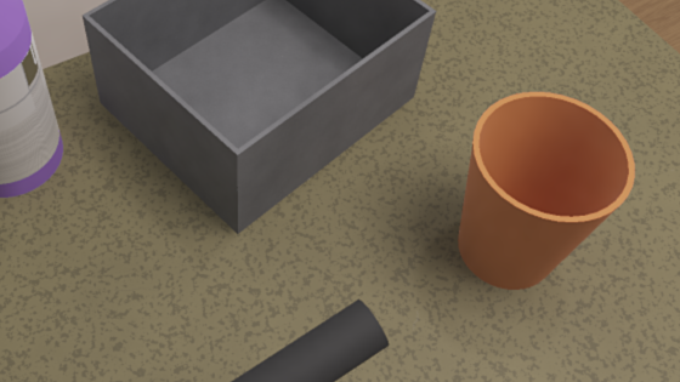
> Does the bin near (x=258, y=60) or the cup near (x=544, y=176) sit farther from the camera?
the bin
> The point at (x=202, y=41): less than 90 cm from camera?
yes
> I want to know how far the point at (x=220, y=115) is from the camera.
55.8 cm
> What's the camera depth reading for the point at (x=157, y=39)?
55.5 cm
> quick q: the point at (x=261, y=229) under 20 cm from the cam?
no
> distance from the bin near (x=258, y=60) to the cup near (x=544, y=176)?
21.3 cm
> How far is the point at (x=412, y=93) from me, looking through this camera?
58.1 cm
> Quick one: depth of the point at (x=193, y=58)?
58.4 cm
